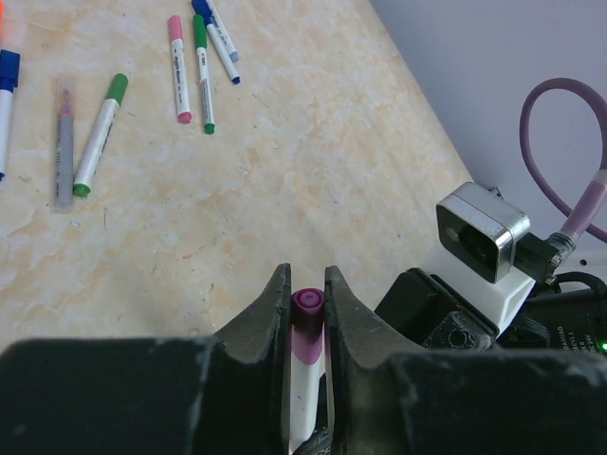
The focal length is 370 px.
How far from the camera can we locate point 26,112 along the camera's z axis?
0.287m

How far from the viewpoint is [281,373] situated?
0.084 meters

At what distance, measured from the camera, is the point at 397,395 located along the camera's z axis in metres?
0.036

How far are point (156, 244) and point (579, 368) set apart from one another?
32.6 cm

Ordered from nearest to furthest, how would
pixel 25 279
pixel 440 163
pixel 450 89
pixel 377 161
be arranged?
1. pixel 25 279
2. pixel 377 161
3. pixel 440 163
4. pixel 450 89

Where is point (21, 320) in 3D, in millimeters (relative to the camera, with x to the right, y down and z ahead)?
(-196, 63, 250)

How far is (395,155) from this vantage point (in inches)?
22.62

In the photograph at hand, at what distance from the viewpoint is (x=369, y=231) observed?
48.9 centimetres

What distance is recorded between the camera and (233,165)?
1.280 ft

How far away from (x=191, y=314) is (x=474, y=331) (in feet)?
0.756

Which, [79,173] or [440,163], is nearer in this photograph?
[79,173]

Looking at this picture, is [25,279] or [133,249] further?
[133,249]

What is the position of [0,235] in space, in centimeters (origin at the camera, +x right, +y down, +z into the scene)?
(-21.6, 0.5, 25.7)

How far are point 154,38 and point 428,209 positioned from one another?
440 mm

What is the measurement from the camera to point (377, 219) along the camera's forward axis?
50.5cm

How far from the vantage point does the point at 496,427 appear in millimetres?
30

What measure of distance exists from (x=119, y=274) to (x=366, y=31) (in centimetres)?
55.9
